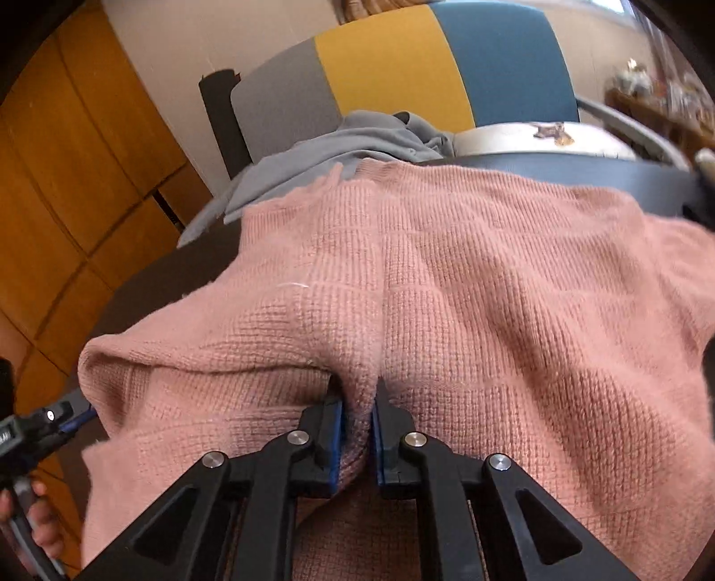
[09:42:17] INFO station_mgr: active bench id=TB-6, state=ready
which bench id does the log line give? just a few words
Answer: TB-6
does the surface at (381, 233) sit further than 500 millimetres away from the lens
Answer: no
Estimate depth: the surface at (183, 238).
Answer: About 634 millimetres from the camera.
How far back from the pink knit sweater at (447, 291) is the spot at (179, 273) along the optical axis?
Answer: The spot at (179, 273) is 249 millimetres farther back.
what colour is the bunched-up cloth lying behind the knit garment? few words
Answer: Grey
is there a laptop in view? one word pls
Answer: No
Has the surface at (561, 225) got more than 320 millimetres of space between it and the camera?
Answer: no
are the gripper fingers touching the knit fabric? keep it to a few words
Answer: Yes, they're pinching it
